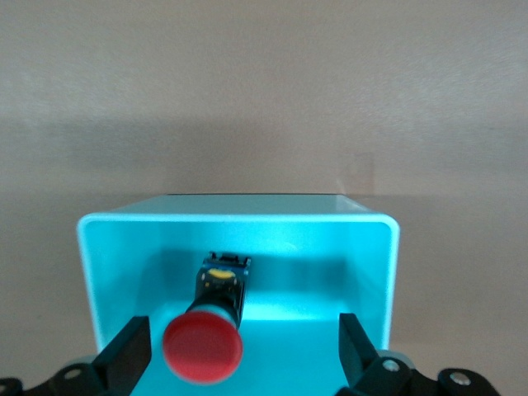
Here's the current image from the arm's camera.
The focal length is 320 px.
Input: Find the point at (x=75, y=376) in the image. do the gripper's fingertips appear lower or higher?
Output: Higher
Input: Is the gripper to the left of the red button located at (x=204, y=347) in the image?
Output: No
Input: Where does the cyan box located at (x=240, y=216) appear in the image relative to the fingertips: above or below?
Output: Above
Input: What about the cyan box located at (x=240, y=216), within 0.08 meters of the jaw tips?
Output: Yes
